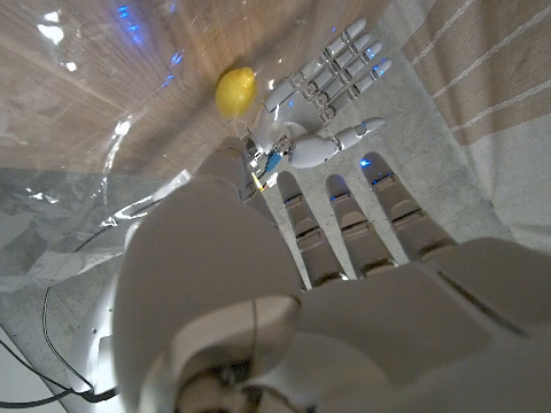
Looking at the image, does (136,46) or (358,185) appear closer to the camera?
(136,46)

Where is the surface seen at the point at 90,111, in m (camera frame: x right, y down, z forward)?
(-0.182, -0.085, 0.240)

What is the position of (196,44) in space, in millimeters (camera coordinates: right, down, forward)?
(-85, -159, 274)

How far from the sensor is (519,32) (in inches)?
19.76

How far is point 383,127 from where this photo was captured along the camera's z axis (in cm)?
81.3

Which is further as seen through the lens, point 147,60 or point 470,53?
point 470,53

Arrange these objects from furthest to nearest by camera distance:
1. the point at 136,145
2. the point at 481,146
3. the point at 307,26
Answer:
the point at 481,146, the point at 307,26, the point at 136,145

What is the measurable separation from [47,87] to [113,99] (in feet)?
0.213

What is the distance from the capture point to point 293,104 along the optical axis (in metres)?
0.358

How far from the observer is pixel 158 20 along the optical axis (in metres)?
0.212

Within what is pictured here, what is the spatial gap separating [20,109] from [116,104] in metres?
0.086

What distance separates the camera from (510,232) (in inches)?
31.36

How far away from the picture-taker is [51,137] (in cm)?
23.0

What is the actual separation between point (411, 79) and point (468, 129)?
8.06 inches

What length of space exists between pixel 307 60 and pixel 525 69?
0.408 m

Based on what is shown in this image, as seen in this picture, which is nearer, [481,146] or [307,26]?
[307,26]

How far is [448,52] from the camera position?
648 millimetres

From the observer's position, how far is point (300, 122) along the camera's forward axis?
1.177 feet

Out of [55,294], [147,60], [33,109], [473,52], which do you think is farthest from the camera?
[55,294]

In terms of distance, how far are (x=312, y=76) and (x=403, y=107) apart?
1.857 ft

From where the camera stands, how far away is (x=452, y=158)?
0.803 metres

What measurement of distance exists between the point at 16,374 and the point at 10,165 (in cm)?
93.0

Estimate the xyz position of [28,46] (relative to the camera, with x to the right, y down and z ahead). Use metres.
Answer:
(-0.158, -0.094, 0.155)
